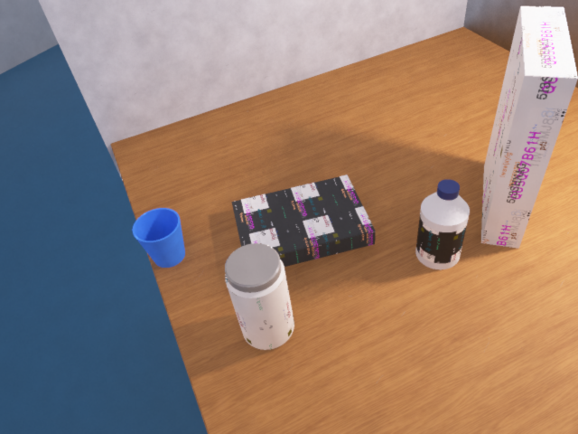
**Question:** In terms of distance from the camera, by what margin does the book at x=306, y=221 exceed the bottle at x=442, y=227? (Unit: millimetres)
**Answer:** 126 millimetres.

**Question:** distance camera the spot at pixel x=268, y=316
(Unit: millimetres)
**Answer:** 627 millimetres.

**Question:** camera to the box at x=526, y=122 distance pls
(Unit: millimetres)
**Answer:** 611 millimetres.

**Question:** Which is the more faraway one, the cup at x=158, y=229 or the spot at pixel x=119, y=415?
**Answer:** The spot at pixel x=119, y=415.

**Question:** What's farther from the viewpoint: the spot at pixel x=361, y=272 or the spot at pixel x=566, y=3?
**Answer:** The spot at pixel x=566, y=3.

